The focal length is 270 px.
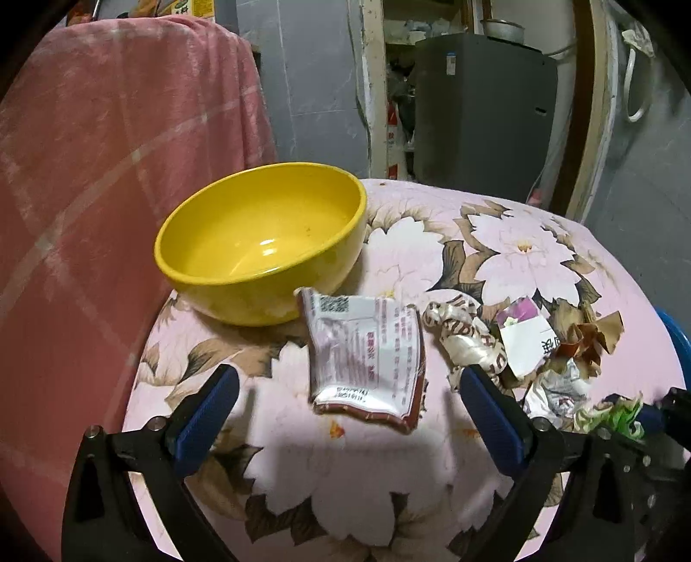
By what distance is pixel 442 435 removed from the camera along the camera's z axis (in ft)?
0.377

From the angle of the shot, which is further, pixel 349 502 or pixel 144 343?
pixel 144 343

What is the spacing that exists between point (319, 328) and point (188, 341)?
10.7 centimetres

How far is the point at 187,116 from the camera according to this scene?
173 mm

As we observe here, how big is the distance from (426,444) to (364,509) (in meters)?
0.045

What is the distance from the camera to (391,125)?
120.2cm

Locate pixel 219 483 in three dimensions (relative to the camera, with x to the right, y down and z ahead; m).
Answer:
(-0.061, 0.091, 0.091)

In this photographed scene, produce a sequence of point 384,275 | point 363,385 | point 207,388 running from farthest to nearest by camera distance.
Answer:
1. point 384,275
2. point 363,385
3. point 207,388

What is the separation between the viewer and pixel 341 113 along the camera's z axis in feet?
1.511

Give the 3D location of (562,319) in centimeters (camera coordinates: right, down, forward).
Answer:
(14.3, 1.9, 13.3)

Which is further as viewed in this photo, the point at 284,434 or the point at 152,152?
the point at 152,152

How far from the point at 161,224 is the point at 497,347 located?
250 mm

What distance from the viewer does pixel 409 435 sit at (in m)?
0.116

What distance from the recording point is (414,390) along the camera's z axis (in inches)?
4.29

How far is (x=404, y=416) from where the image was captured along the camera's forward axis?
4.30 inches

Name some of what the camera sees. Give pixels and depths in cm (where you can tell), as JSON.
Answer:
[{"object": "pink floral cloth", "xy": [346, 467], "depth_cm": 10.4}, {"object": "pink blanket", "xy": [108, 173]}, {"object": "grey appliance", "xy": [480, 113], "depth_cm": 71.4}, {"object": "yellow bowl", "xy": [259, 242], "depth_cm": 21.2}]

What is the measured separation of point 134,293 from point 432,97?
1242 mm

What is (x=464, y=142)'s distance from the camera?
0.809 m
